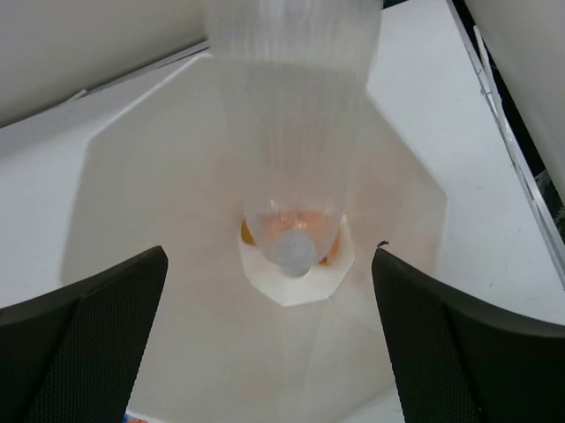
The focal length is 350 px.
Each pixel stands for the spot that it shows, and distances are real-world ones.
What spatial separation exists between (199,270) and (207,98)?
173mm

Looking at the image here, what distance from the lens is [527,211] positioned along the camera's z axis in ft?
1.41

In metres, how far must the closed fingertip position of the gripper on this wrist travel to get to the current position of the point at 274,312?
0.33

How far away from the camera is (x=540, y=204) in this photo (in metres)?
0.44

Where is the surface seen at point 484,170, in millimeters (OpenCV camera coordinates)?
(260, -60, 443)

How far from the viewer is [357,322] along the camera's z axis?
448 mm

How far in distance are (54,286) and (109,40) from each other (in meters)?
0.37

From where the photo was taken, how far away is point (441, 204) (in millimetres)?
176

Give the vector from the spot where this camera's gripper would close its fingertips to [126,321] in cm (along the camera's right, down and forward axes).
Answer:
(-4.5, 1.8, -3.6)

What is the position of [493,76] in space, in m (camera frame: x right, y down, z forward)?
(0.300, -0.201, 0.488)

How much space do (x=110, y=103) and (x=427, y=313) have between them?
22.40 inches

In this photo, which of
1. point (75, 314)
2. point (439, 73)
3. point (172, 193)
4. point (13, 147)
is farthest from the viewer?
point (13, 147)

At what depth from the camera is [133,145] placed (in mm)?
224

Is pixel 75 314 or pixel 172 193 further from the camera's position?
pixel 172 193

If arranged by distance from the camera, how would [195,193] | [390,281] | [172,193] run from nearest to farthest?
[390,281] < [172,193] < [195,193]

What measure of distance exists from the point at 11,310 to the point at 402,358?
0.11 meters

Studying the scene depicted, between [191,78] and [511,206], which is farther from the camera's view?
[511,206]

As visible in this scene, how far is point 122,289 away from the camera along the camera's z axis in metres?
0.11

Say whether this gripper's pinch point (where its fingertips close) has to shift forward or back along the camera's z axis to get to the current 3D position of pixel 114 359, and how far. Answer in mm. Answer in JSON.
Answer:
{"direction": "back", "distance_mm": 44}

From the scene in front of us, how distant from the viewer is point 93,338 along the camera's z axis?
9.4 cm

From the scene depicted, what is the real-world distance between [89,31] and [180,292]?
0.38m

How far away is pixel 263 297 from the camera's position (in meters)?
0.47

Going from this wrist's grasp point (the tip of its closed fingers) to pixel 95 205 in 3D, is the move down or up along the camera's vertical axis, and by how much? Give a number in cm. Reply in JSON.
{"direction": "up", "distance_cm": 2.3}

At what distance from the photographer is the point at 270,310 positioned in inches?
18.15

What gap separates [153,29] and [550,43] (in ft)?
1.65

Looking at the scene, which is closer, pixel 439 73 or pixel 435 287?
pixel 435 287

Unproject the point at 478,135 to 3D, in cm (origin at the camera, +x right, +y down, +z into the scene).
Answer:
(25.6, -10.7, 44.9)
